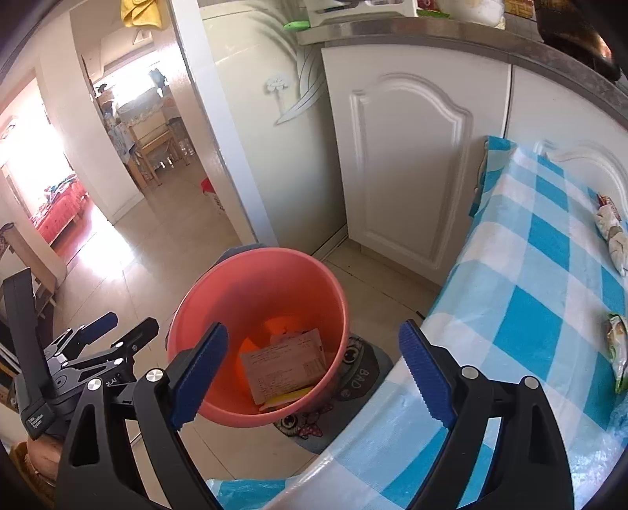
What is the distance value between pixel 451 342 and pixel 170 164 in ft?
9.477

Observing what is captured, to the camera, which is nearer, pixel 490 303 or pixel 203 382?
pixel 203 382

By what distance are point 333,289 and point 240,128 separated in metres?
0.436

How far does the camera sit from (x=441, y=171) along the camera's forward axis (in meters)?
0.436

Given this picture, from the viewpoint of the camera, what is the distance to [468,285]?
0.484ft

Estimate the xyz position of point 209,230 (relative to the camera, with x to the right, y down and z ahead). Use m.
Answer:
(-0.597, -0.166, 1.255)

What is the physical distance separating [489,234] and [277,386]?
1.170 feet

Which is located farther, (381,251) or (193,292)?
(381,251)

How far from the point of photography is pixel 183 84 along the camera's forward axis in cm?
35.4

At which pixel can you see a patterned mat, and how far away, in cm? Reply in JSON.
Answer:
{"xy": [352, 376], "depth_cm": 40.7}

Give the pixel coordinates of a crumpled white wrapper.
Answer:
(613,231)

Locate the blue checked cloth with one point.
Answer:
(549, 274)

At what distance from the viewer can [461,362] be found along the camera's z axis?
11.6 cm

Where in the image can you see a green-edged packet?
[618,348]

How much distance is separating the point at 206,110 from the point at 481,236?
484 millimetres

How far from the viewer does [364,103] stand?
445 mm

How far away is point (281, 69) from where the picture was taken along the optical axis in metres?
0.451

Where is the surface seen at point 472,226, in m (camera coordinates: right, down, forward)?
(0.174, -0.037, 0.226)

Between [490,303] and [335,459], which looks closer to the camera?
[335,459]

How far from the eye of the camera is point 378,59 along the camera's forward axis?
34.1 centimetres

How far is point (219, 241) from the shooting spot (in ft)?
3.822
